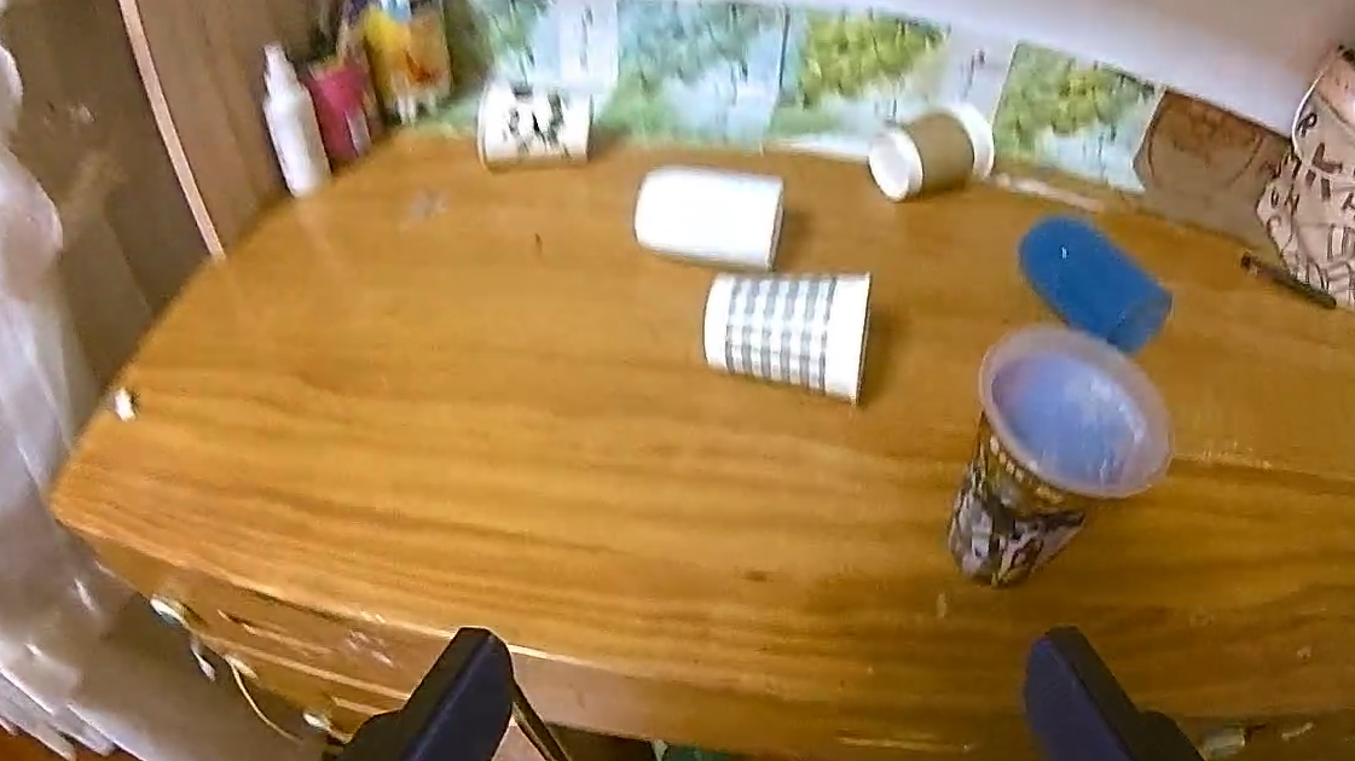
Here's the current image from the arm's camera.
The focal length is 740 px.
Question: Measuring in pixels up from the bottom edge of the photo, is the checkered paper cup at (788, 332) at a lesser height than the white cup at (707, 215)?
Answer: yes

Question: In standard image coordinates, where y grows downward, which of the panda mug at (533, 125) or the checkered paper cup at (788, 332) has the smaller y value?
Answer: the panda mug

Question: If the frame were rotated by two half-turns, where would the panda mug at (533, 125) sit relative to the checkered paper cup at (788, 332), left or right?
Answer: left

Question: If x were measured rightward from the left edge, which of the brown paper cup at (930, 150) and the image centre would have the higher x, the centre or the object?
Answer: the object

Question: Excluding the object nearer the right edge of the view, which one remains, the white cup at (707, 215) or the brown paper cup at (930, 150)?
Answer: the white cup

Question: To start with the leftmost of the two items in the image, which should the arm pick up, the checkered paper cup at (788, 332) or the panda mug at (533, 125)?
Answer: the panda mug

